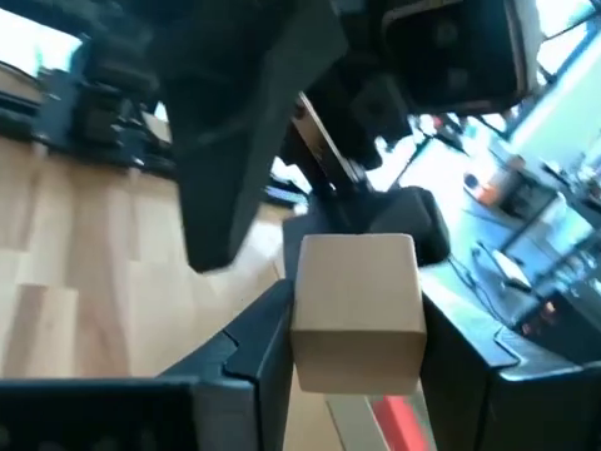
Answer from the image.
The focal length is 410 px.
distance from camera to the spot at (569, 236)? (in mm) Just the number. 3683
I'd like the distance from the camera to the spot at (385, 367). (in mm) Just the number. 94
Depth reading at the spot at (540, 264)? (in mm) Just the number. 3708
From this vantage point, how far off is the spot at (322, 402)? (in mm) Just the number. 420
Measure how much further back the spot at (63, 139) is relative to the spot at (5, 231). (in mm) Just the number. 111
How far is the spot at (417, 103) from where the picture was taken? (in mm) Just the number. 162
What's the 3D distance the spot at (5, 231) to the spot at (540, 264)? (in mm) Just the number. 4181
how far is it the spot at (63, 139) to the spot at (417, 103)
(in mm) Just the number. 473
